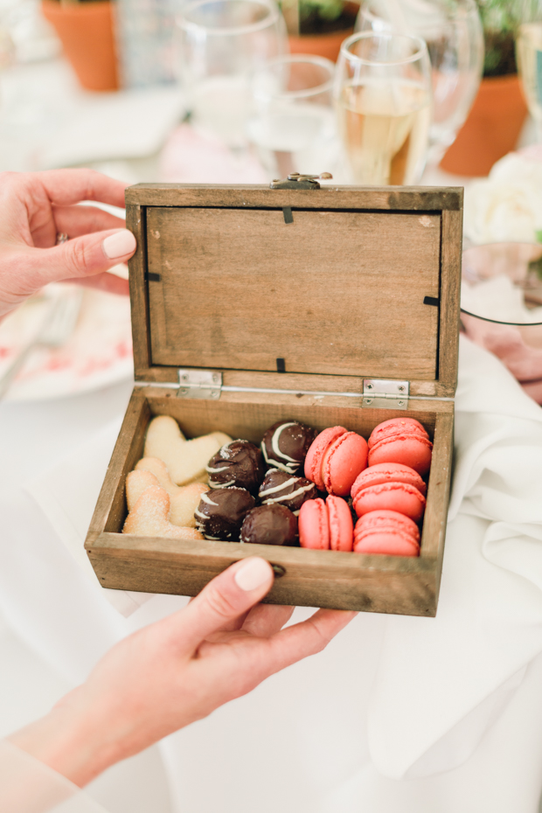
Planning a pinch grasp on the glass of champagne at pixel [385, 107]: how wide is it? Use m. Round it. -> about 0.07 metres
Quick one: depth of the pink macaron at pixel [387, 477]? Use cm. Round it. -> about 54 centimetres
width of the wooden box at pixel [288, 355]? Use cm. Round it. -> about 21 centimetres
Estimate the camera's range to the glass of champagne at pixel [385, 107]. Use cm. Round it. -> about 65 centimetres
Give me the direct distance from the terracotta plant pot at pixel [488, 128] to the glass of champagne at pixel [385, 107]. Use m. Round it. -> about 0.16 metres
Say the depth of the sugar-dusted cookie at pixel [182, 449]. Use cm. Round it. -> about 61 centimetres
